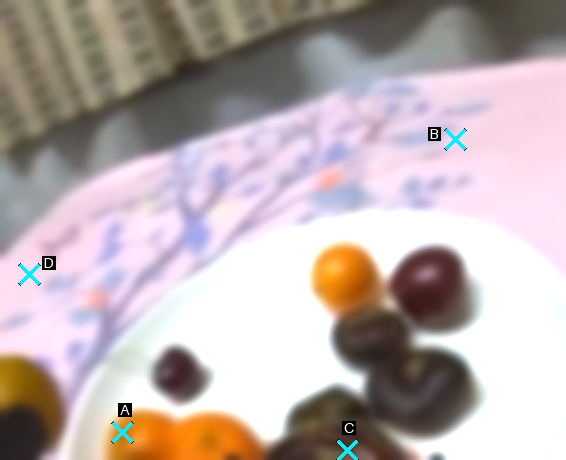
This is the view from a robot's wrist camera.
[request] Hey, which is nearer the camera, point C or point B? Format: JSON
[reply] {"result": "point C"}
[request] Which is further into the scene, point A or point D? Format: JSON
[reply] {"result": "point D"}
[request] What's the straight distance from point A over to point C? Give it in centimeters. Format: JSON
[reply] {"result_cm": 15.1}
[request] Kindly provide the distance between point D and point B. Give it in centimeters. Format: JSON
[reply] {"result_cm": 48.1}
